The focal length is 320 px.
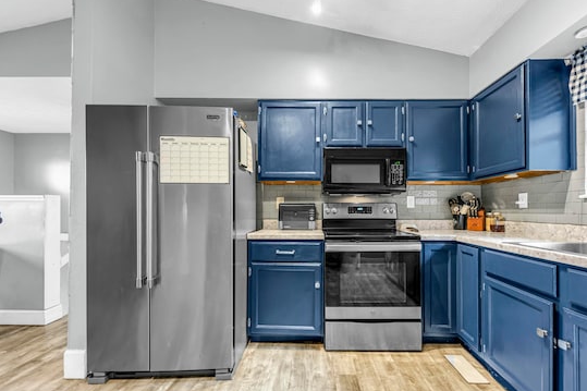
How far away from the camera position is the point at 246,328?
255 centimetres

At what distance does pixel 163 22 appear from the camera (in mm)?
3075

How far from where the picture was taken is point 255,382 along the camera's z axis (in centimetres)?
201

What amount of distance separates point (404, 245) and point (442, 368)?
89cm

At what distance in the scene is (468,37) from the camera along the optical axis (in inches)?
104

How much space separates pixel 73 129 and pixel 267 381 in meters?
2.09

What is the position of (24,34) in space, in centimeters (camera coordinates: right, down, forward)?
(-231, -138, 295)

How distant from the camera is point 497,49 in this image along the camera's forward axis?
2439 mm

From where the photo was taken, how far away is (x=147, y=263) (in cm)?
204

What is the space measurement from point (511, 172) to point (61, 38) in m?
3.81

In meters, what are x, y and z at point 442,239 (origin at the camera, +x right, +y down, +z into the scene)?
(1.20, 0.35, 2.46)

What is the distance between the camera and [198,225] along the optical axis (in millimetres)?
2098

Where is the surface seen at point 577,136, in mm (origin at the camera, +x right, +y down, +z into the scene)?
(1871, -386, 1993)

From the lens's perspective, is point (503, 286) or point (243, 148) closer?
point (503, 286)

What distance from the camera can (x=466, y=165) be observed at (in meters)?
2.84

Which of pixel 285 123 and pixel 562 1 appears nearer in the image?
pixel 562 1

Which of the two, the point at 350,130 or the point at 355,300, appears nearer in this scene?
the point at 355,300

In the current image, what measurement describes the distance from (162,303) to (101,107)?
130 centimetres

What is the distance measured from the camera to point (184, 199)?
2097 millimetres

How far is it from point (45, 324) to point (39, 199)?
1172 millimetres

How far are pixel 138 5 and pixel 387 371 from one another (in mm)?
3445
